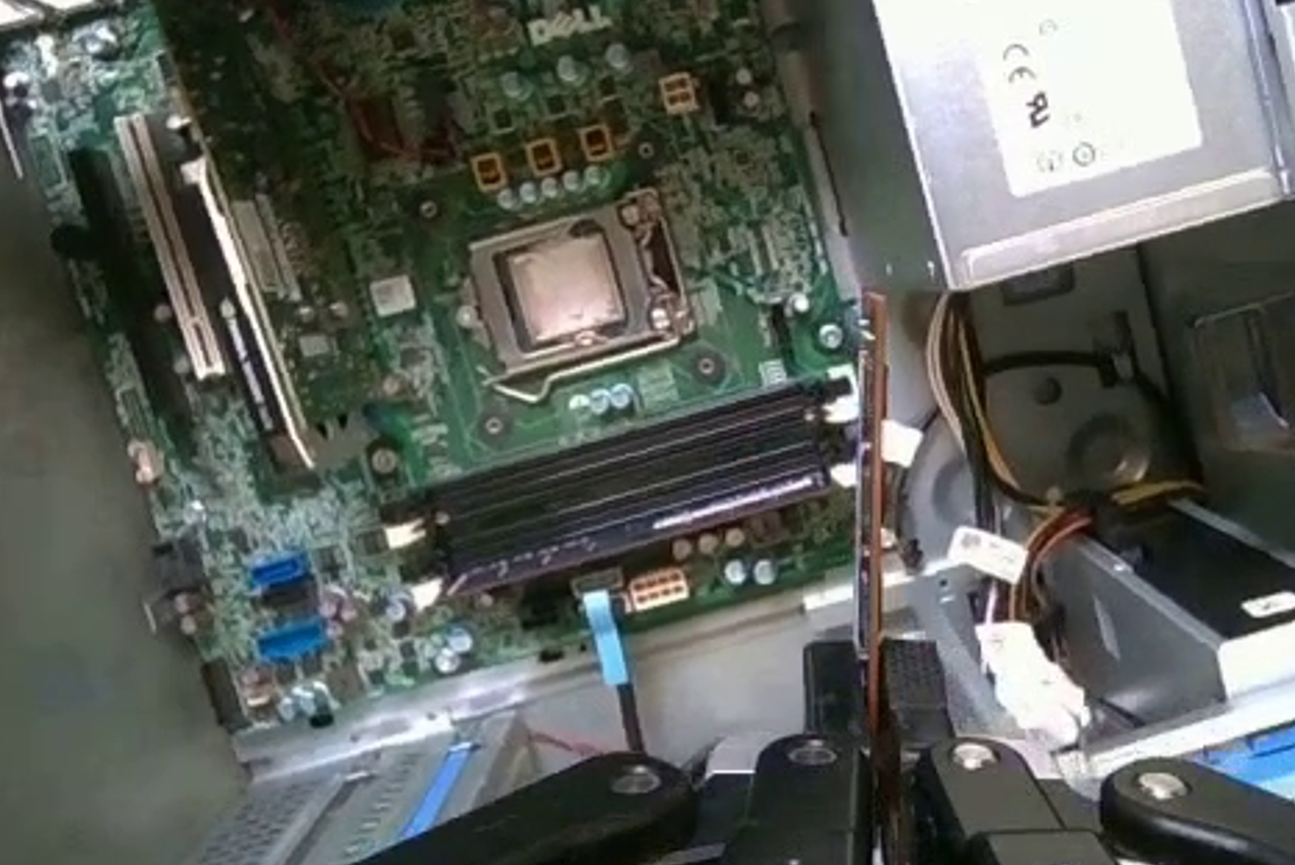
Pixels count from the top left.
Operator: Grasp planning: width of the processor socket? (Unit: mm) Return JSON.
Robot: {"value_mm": 67}
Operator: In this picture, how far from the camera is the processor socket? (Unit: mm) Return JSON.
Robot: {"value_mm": 367}
